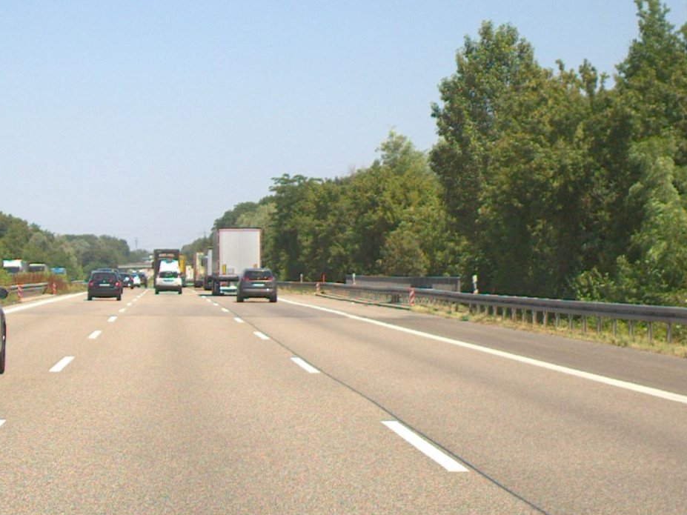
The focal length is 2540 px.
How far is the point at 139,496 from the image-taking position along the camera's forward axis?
16.5m

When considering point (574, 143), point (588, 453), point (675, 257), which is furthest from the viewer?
point (574, 143)

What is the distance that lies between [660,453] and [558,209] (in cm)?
5673

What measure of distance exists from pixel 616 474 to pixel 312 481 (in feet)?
7.91

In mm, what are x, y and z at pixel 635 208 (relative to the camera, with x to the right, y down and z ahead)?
(8567, -1417, 75369)

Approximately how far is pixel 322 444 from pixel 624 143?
54.5 metres

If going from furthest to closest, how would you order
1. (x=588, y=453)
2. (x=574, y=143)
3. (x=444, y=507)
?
(x=574, y=143)
(x=588, y=453)
(x=444, y=507)

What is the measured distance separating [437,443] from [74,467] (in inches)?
154

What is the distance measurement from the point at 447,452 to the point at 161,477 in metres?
3.18

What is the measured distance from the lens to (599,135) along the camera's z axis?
78.9 meters

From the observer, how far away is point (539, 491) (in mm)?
17035

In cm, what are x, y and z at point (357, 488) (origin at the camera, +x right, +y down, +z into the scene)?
(10, 155, 1720)

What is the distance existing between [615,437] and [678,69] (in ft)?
172

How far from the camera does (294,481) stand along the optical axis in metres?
17.5

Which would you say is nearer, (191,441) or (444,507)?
(444,507)

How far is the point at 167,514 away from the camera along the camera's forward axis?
15296 millimetres

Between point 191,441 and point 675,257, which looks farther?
point 675,257

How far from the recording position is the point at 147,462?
19.0 meters

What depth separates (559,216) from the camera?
77.2 meters

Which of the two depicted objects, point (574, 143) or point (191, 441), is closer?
point (191, 441)

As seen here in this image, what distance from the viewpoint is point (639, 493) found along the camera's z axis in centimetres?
1708

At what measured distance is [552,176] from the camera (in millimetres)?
75698

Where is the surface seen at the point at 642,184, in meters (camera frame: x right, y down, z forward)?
(8.76, -2.13, 75.22)
